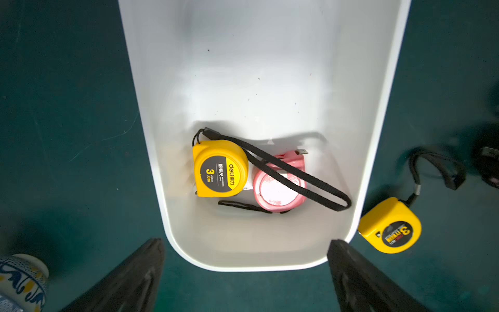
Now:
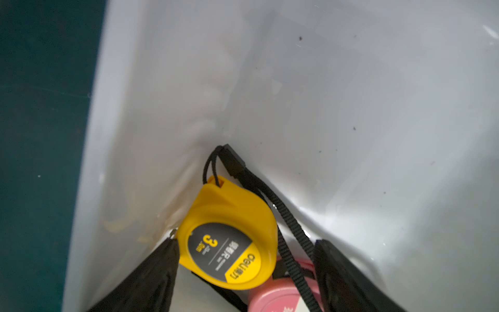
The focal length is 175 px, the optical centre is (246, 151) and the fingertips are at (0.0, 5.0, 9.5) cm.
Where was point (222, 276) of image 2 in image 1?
[227, 187]
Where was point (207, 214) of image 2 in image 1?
[201, 159]
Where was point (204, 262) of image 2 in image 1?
[215, 185]
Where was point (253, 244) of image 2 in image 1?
[227, 158]
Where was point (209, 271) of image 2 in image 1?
[220, 190]
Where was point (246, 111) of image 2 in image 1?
[201, 99]
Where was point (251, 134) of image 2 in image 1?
[210, 109]
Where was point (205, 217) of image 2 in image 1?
[201, 161]
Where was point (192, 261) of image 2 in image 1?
[210, 190]
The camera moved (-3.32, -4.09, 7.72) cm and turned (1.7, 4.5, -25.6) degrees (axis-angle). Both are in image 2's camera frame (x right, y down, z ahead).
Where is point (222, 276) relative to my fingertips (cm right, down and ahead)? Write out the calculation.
In image 1: (227, 187)
Lens distortion: small
Without the rotation = (227, 187) rotated by (-1.7, -4.5, 25.6) degrees = (198, 178)
Disparity in y = 178 - 276 = -98 px
Pixels from centre = 178 - 151 = 27 px
Depth = (focal length * move down - pixels from centre * move ahead) / disparity = (175 * (-4.09) - 27 * 7.72) / (-98) = (-715.75 - 208.44) / (-98) = -924.19 / (-98) = 9.4 cm
Right of the camera: about -1.3 cm
Down from the camera: about 6.3 cm
Offset = (right, down, depth) - fingertips = (-1.3, 6.3, 9.4) - (0.0, 5.0, 9.5) = (-1.3, 1.3, -0.1) cm
Would closing now pinch that exact spot? maybe
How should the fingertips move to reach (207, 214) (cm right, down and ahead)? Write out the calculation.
In image 1: (201, 159)
Lens distortion: small
Without the rotation = (201, 159) rotated by (-1.7, -4.5, 25.6) degrees = (186, 140)
Disparity in y = 140 - 214 = -74 px
Pixels from centre = 140 - 151 = -11 px
Depth = (focal length * move down - pixels from centre * move ahead) / disparity = (175 * (-4.09) - (-11) * 7.72) / (-74) = (-715.75 - (-84.92)) / (-74) = -630.83 / (-74) = 8.5 cm
Right of the camera: about -1.9 cm
Down from the camera: about 2.9 cm
Offset = (right, down, depth) - fingertips = (-1.9, 2.9, 8.5) - (0.0, 5.0, 9.5) = (-1.9, -2.1, -1.0) cm
Would closing now pinch that exact spot? no
